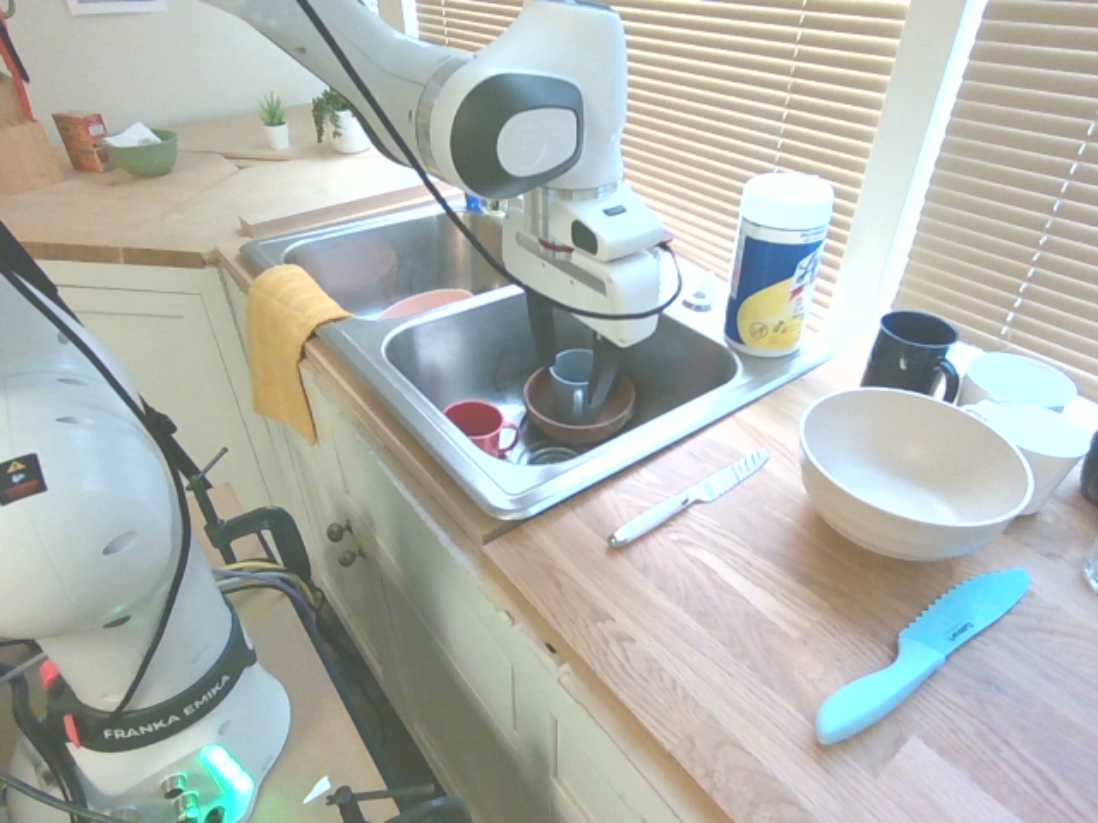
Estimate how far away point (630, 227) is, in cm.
54.0
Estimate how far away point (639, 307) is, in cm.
56.1
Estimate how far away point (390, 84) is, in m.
0.51
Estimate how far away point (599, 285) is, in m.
0.58
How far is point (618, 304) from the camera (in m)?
0.56
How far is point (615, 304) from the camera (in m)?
0.57
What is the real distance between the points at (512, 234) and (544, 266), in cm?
5.7
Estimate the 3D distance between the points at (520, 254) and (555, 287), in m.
0.06
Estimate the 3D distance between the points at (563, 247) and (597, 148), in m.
0.09
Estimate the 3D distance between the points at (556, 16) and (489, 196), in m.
0.13
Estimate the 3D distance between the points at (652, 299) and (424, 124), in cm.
22.4
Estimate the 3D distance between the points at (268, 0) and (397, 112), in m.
0.11
